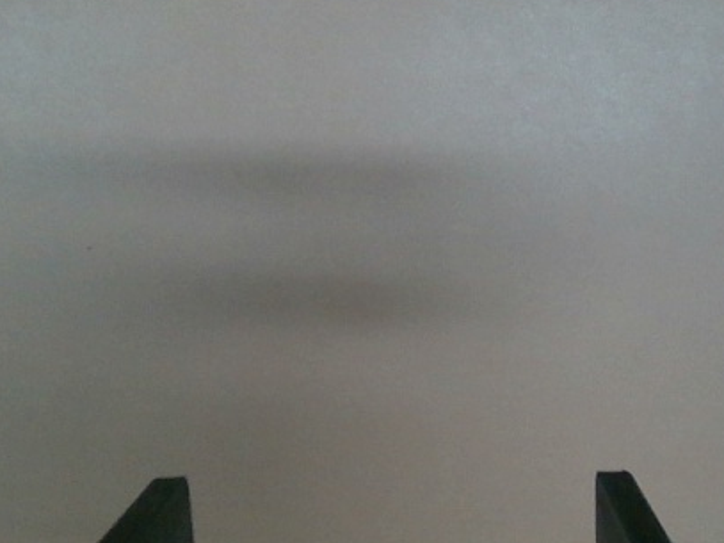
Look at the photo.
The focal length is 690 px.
Query: depth from camera for the point at [579, 533]
I need it in millimetres. No need to be exact. Write numbers in words.
Result: Five hundred forty-seven millimetres.
Query: If I'm looking through this camera, how far away is the point at [497, 150], in millimetres? No need to be exact. Write numbers in words.
Result: Four hundred ninety-four millimetres.
Query: I need to know if the point at [612, 175] is closer than 320 millimetres to the camera. True or false?
Result: False.
Query: How far is the point at [543, 499] from where the picture was taken, in millimetres? No need to be exact. Write numbers in words.
Result: Five hundred forty-five millimetres.
Query: If I'm looking through this camera, how far away is the point at [511, 159], in millimetres? No need to be exact. Write numbers in words.
Result: Four hundred ninety-three millimetres.
Query: Work out how far the point at [301, 98] is from the camera's viewpoint. I need it in millimetres. No need to be exact. Write numbers in words.
Result: Five hundred seven millimetres.
Query: Work out how far the point at [157, 91] is from the camera's viewpoint. I need it in millimetres. No need to be exact. Write numbers in words.
Result: Five hundred twenty-one millimetres.
